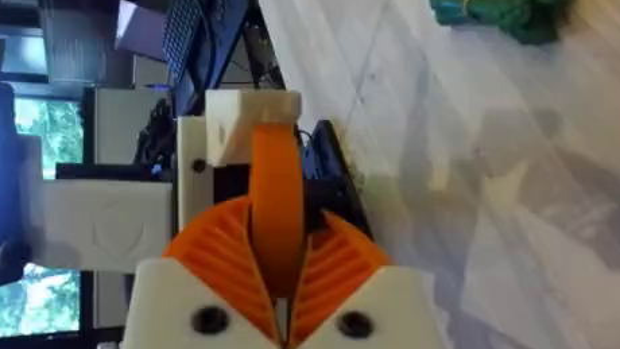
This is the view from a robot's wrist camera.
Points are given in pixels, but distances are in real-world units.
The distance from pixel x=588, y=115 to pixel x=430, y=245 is 15.3 cm.
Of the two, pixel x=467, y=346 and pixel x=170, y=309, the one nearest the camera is pixel x=170, y=309.
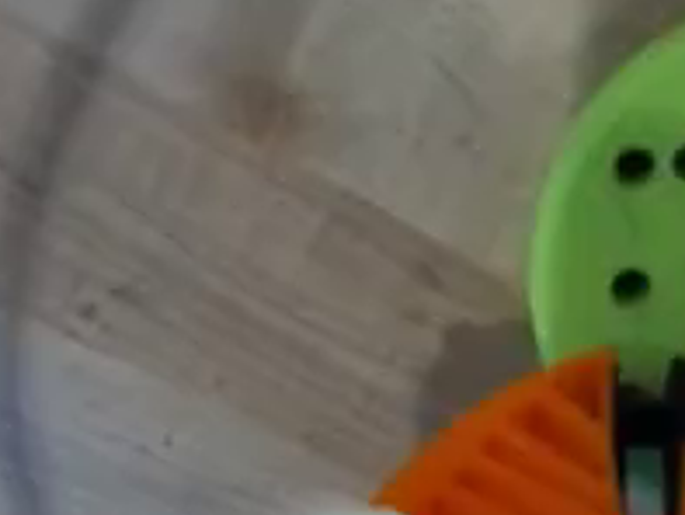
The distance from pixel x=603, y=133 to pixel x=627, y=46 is 2.2 cm.
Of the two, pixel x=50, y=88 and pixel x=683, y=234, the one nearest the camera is pixel x=683, y=234.
